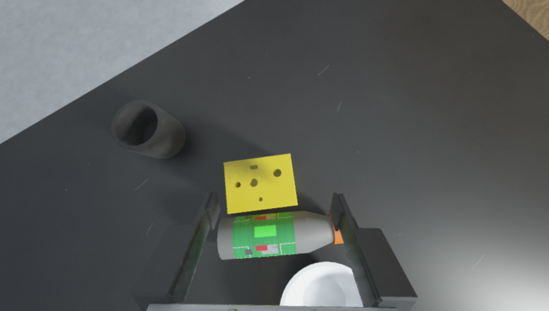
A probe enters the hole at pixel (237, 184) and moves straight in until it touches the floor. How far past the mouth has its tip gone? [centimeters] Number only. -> 1.1
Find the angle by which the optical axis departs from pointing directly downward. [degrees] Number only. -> 12
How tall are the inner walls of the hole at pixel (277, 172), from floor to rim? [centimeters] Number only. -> 1.0
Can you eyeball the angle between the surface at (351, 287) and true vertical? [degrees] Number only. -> 38
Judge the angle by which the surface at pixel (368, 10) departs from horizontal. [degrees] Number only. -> 0
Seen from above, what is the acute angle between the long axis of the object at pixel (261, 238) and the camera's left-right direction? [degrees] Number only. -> 5
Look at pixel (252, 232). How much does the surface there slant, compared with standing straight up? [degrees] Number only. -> 72
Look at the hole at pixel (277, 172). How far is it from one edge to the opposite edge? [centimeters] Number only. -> 0.8
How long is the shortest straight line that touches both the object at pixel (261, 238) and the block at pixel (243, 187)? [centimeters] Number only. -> 0.6
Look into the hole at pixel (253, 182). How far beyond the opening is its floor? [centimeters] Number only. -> 0.7
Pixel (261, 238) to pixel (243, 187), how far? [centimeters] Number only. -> 5.4
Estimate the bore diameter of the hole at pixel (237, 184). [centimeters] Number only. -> 0.6
